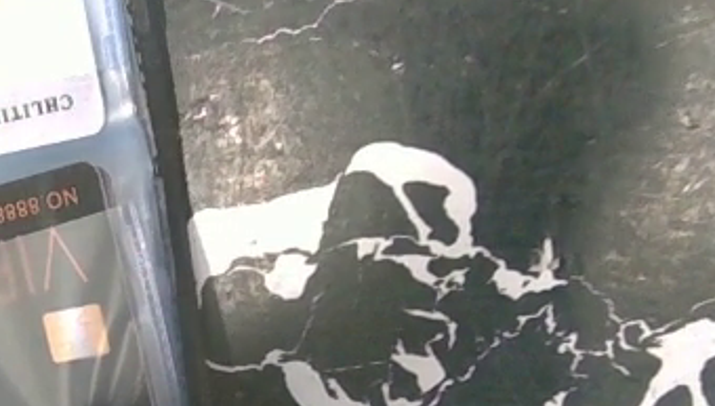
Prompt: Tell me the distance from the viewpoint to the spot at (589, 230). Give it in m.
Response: That's 0.143 m.

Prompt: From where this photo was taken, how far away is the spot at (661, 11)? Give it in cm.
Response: 13.8 cm from the camera.

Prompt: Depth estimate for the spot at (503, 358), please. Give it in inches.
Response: I'd say 5.8 in.

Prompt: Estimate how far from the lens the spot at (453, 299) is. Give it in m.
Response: 0.147 m.

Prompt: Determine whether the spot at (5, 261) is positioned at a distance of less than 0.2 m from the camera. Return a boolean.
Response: true

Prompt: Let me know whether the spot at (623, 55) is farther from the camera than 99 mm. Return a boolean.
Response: true

